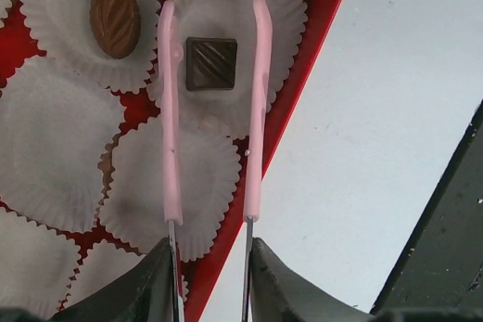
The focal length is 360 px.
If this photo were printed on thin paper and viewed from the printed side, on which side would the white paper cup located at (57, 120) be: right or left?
left
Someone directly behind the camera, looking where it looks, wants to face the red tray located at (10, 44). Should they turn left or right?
left
